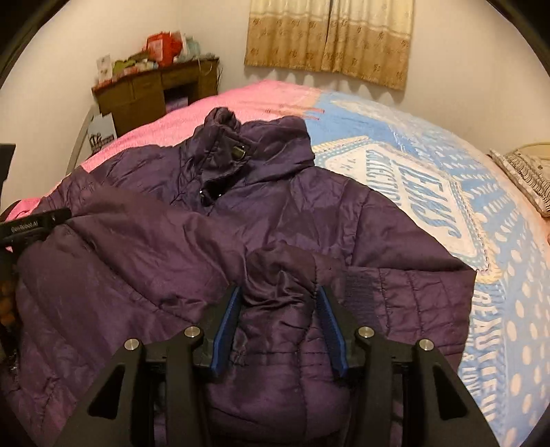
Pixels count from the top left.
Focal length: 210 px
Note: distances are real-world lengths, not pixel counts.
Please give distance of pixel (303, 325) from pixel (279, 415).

Looks like 0.049 meters.

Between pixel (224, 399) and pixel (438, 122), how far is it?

I get 2.096 meters.

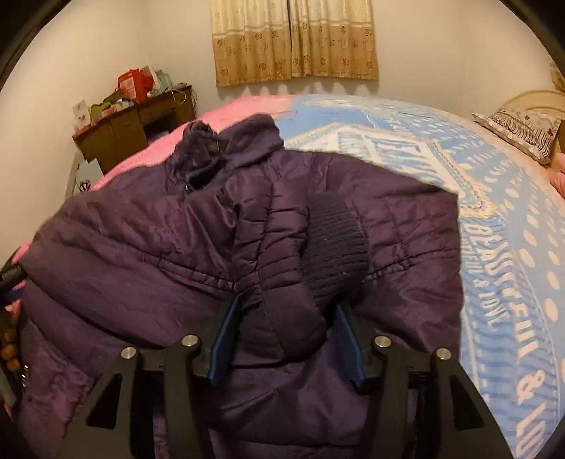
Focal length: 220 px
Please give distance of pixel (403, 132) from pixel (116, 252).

Looks like 0.549 meters.

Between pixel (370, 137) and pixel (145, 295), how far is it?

I get 0.423 meters.

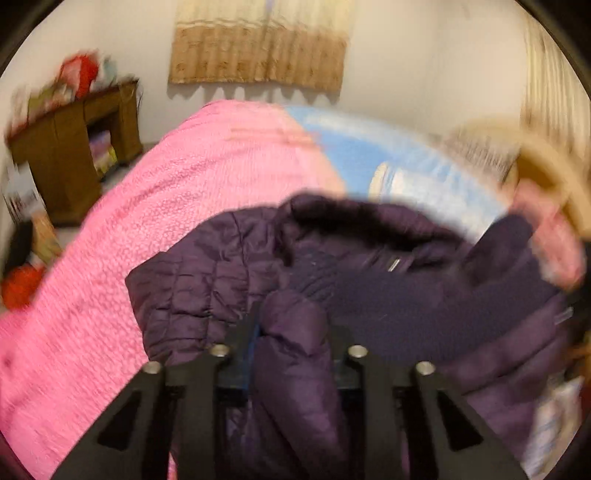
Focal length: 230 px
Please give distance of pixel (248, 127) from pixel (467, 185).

Looks like 0.892 meters.

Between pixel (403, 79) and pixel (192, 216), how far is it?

I get 2.325 meters.

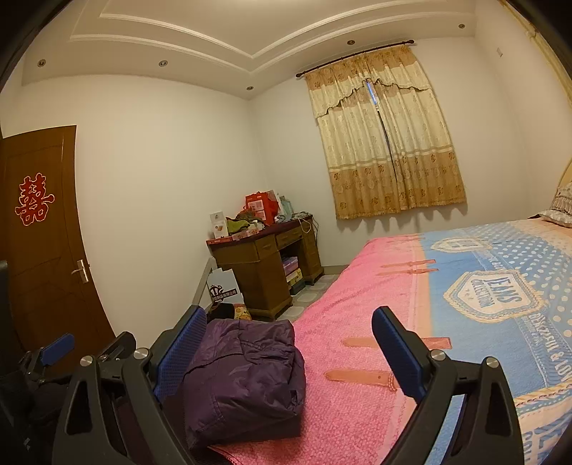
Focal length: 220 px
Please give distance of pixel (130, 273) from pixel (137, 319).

Looks like 0.343 meters.

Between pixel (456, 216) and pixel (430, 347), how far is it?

I get 1.965 meters.

